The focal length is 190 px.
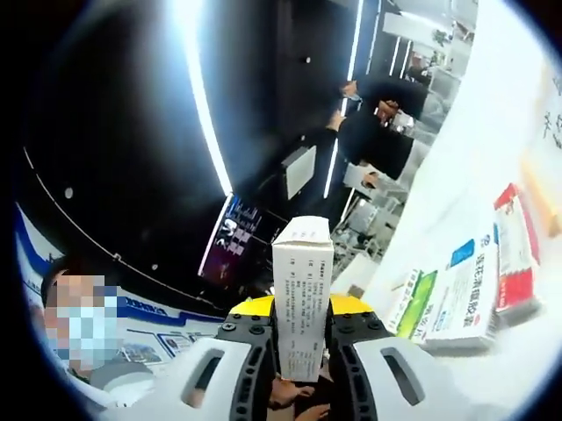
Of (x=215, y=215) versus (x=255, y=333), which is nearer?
(x=255, y=333)

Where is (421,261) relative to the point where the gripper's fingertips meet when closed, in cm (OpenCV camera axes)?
(26.4, 5.2, 20.8)

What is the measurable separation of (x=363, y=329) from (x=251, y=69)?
271.7 centimetres

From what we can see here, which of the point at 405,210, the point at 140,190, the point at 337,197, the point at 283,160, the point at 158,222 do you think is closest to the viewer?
the point at 405,210

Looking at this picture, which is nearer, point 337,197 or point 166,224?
point 166,224

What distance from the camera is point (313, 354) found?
90mm

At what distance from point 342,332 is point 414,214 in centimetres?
73.4

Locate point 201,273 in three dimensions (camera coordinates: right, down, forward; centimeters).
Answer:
(-58.5, 36.6, 99.0)

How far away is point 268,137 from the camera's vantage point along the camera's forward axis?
9.368 ft

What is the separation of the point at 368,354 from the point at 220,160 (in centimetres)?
217.5

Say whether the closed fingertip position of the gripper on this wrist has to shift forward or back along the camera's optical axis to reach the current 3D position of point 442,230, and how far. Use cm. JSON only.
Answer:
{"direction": "forward", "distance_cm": 18.7}

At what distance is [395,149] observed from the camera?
123.6cm

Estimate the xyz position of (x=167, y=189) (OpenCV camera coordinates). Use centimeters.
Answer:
(-157.0, -29.5, 184.0)

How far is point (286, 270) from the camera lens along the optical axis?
3.41 inches

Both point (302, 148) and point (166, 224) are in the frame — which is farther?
point (302, 148)

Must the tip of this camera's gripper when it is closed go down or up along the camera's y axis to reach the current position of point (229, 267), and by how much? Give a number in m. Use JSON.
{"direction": "down", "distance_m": 0.262}

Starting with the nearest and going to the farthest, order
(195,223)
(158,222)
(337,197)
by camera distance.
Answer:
(158,222), (195,223), (337,197)

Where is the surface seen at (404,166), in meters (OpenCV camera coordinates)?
(0.832, -0.367, 1.247)

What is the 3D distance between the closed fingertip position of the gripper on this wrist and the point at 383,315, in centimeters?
34.2

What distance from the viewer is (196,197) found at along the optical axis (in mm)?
2245

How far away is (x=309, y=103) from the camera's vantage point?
305.3 centimetres

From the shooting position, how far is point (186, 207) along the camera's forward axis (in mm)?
2198

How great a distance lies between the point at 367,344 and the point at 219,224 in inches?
39.20

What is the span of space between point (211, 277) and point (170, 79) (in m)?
1.818

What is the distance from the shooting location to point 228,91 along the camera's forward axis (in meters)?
1.844

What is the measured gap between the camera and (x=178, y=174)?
186.5cm

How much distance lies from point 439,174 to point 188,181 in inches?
95.31
